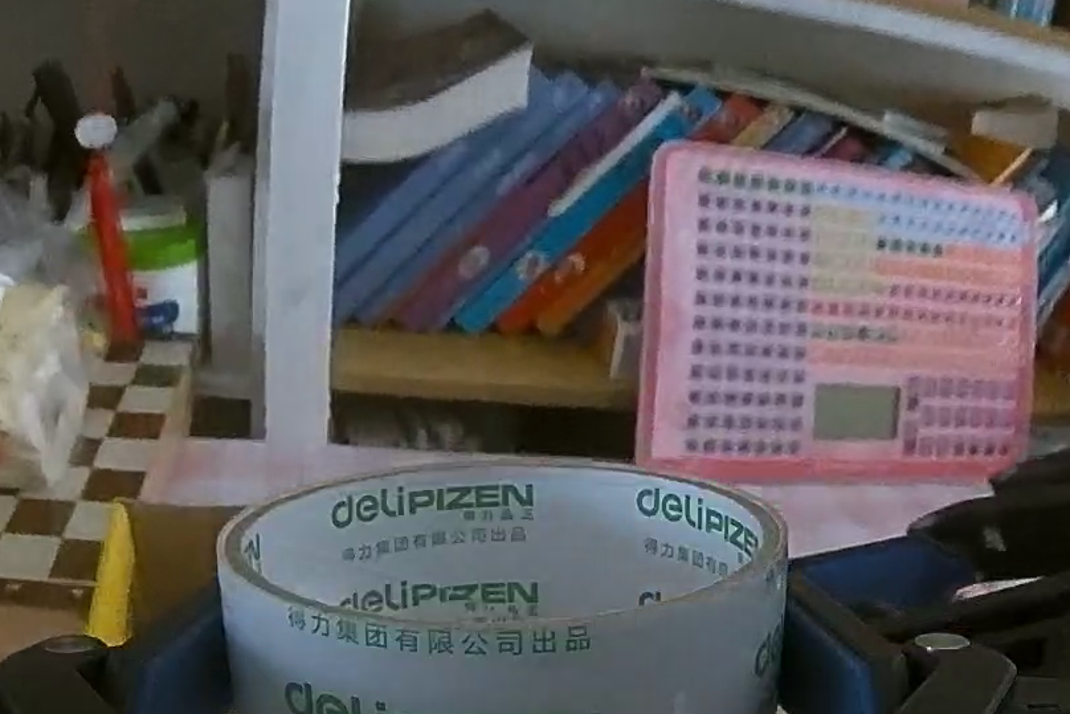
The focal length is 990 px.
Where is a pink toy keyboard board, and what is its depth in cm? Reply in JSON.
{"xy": [841, 321], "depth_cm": 65.0}
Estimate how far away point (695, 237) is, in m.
0.630
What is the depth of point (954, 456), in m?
0.669
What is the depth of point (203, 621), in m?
0.115
